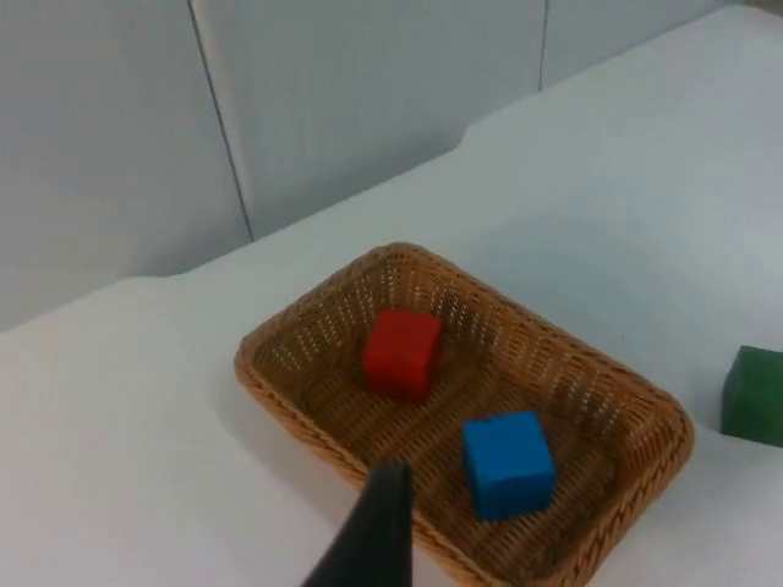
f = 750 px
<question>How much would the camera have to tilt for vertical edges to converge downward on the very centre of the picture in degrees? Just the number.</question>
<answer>45</answer>
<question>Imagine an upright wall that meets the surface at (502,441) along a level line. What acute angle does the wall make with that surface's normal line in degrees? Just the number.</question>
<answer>1</answer>
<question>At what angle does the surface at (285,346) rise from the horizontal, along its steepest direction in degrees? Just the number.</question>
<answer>75</answer>
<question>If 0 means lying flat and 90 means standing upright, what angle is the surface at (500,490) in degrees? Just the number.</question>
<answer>89</answer>
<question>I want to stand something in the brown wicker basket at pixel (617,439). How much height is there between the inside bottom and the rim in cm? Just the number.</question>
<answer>5.6</answer>
